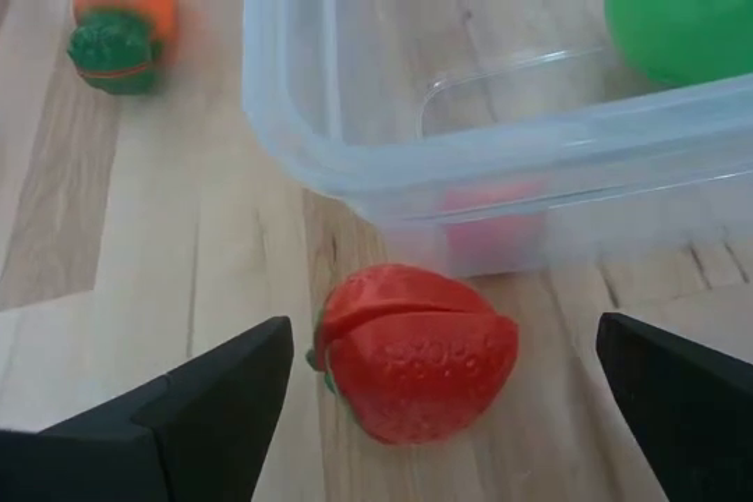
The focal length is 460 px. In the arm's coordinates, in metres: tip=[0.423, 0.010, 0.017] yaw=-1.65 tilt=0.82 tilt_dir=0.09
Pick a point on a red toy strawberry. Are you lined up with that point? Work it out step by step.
Red toy strawberry: at (416, 354)
Spot straight below the gripper: (447, 332)
Gap right in the image ≈ -0.006 m
Gap up in the image ≈ -0.008 m
Image right, in the arm's axes = (cos(yaw), sin(yaw)) = (cos(-1.65), sin(-1.65)) = (-0.079, -0.997)
Image up, in the arm's axes = (-sin(yaw), cos(yaw)) = (0.997, -0.079)
Move = gap right × image right + gap up × image up = -0.006 × (-0.079, -0.997) + (-0.008) × (0.997, -0.079) = (-0.008, 0.007) m
New position = tip + move = (0.423, 0.010) + (-0.008, 0.007) = (0.415, 0.017) m
Length of the move = √((-0.008)² + 0.007²) = 0.011 m
Lined up (within 0.02 m)? 0.011 < 0.02, so yes
